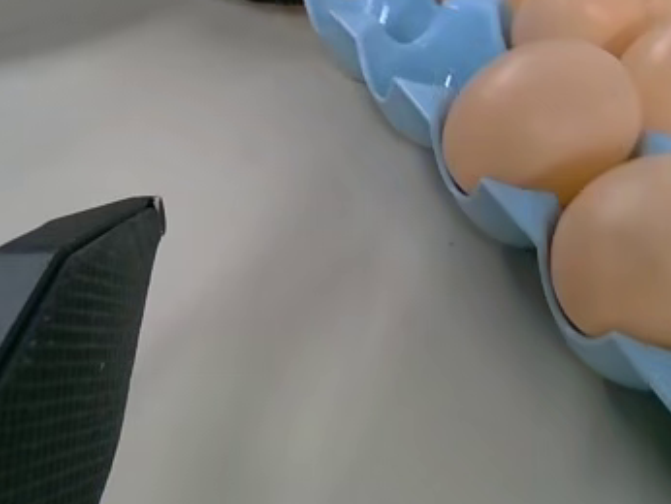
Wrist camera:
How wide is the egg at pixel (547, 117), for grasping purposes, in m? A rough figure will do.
Something like 0.05 meters.

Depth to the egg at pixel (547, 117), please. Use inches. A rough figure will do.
I'd estimate 7 inches.

